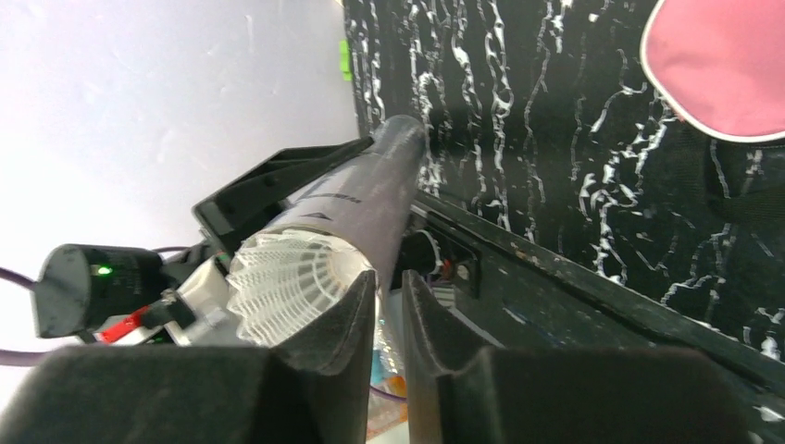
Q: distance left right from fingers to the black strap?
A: 20.5 cm to the right
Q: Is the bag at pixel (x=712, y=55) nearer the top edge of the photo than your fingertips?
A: yes
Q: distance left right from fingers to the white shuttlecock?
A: 4.2 cm to the left
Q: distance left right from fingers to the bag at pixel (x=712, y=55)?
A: 16.6 cm to the right
